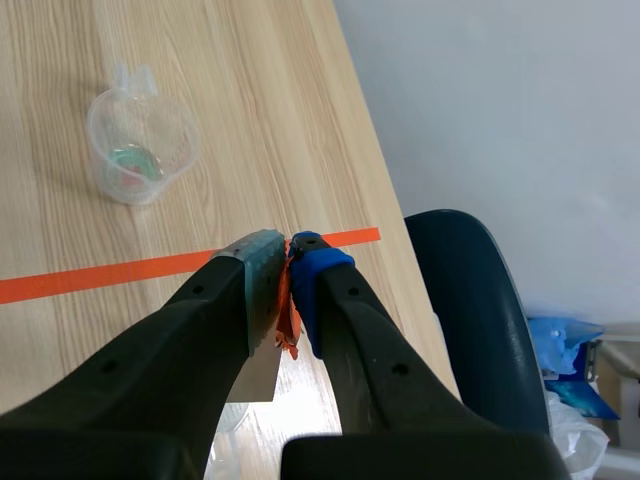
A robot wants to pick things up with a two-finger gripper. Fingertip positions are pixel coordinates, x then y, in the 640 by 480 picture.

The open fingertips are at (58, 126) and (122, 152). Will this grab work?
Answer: Yes

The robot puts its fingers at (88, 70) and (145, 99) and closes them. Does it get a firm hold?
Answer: No

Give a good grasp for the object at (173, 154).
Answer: [[76, 116], [119, 133]]

